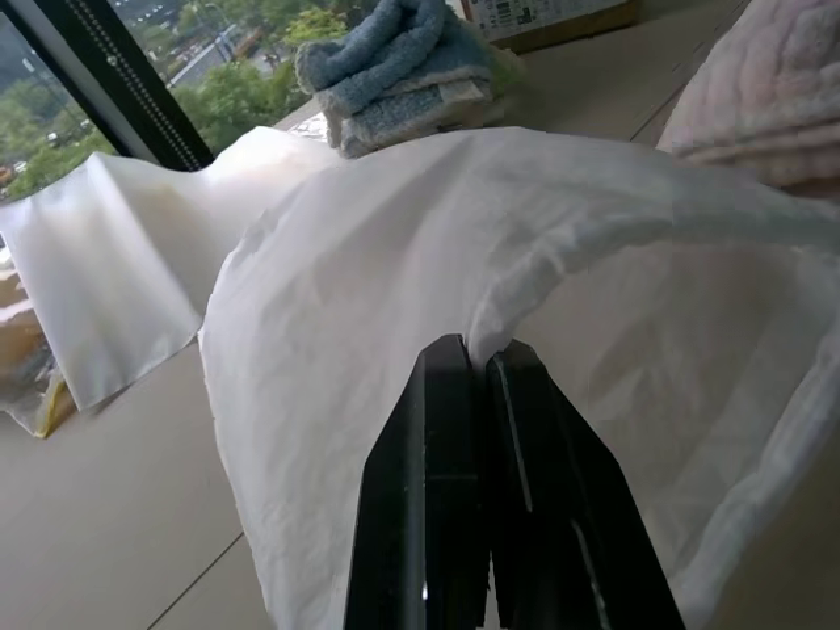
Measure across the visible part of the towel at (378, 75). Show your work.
Real size ≈ 12.6 cm
Edges: (310, 94), (487, 47)
Size in pixels = √((487 − 310)² + (94 − 47)²) = 183 px
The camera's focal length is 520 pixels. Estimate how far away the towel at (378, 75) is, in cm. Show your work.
Distance from the camera = focal length × real size ÷ size in pixels = 520 × 12.6 ÷ 183 = 35.8 cm
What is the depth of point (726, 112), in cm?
20.8
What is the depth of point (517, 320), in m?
0.082
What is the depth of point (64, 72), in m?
0.689
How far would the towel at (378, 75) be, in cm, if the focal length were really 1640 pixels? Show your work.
Distance from the camera = focal length × real size ÷ size in pixels = 1640 × 12.6 ÷ 183 = 112.9 cm
